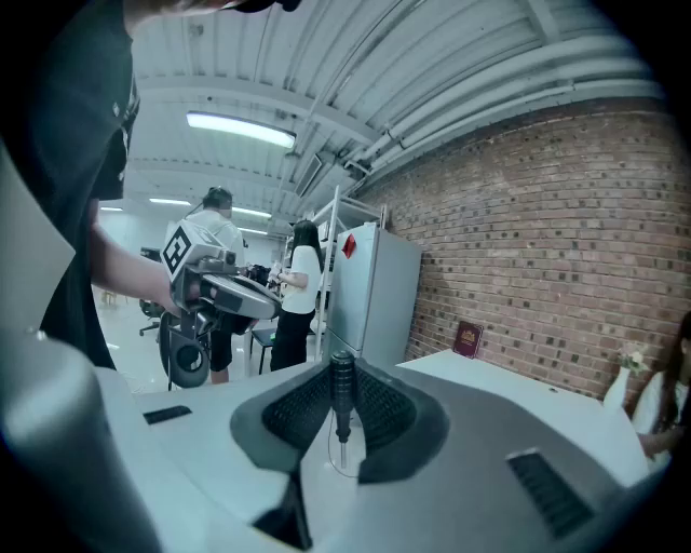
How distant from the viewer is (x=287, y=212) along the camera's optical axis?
4.109 metres

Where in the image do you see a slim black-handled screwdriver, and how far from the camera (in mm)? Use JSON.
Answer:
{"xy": [341, 392], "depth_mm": 99}

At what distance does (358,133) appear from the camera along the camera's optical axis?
1.421 meters

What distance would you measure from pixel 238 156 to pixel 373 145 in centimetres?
224.1

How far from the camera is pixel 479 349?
829mm

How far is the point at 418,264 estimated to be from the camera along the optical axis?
4.124 feet

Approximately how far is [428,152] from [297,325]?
2030mm

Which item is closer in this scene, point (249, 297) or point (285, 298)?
point (249, 297)

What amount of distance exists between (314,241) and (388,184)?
1.331 meters

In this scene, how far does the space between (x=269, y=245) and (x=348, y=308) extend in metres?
3.641

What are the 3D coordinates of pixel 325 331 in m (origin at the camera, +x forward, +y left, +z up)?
(1.444, 0.155, -0.477)

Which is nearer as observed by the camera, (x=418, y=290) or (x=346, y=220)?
(x=418, y=290)

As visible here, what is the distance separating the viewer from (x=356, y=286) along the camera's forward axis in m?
1.104

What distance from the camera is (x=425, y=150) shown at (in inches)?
52.09

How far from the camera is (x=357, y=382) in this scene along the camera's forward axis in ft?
0.324

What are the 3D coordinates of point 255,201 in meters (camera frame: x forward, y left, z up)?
(3.782, 2.299, 2.039)

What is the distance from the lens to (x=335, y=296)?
1.349 metres

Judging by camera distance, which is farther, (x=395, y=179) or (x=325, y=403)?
(x=395, y=179)
